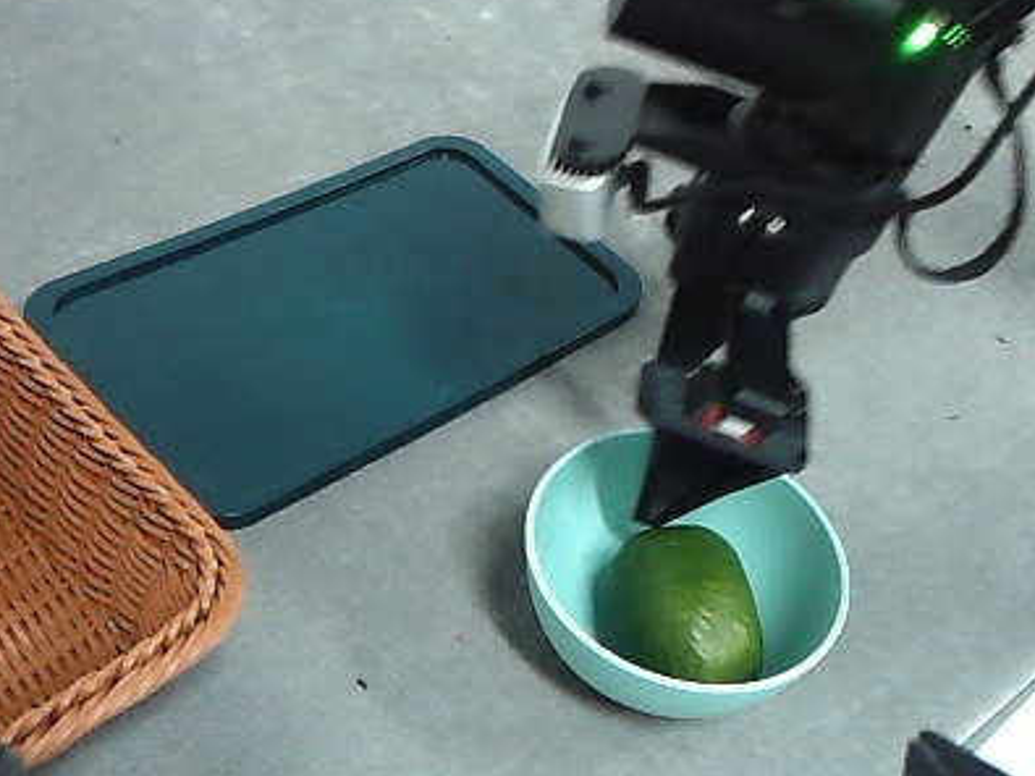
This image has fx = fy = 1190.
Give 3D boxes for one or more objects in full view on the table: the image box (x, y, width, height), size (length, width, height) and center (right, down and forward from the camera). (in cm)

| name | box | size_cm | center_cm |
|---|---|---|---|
| turquoise bowl | [524, 430, 325, 288] | [12.0, 10.5, 4.9] | [5.7, 8.1, 45.4] |

